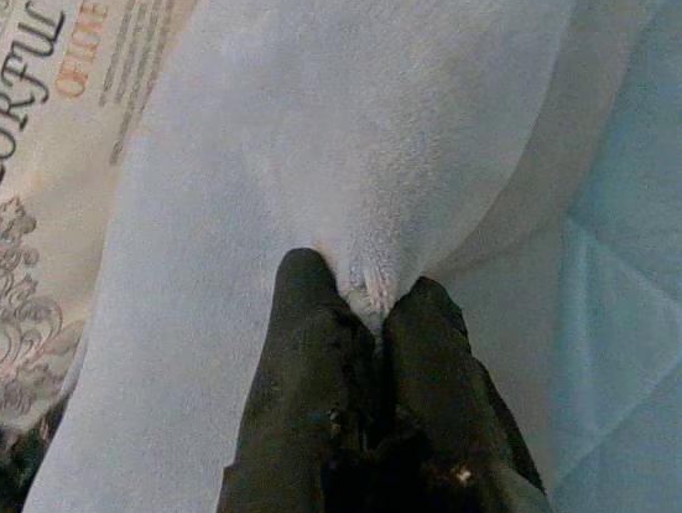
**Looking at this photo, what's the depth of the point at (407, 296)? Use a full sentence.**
The estimated depth of the point at (407, 296) from the camera is 7.7 cm.

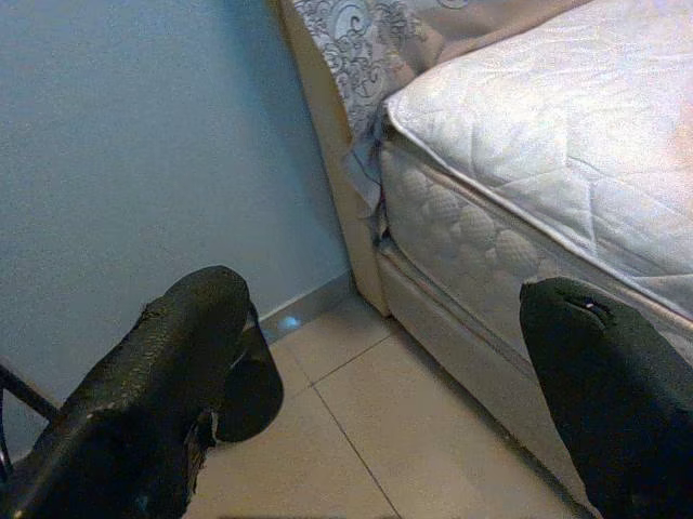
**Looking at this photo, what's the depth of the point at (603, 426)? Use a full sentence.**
The estimated depth of the point at (603, 426) from the camera is 7.2 cm.

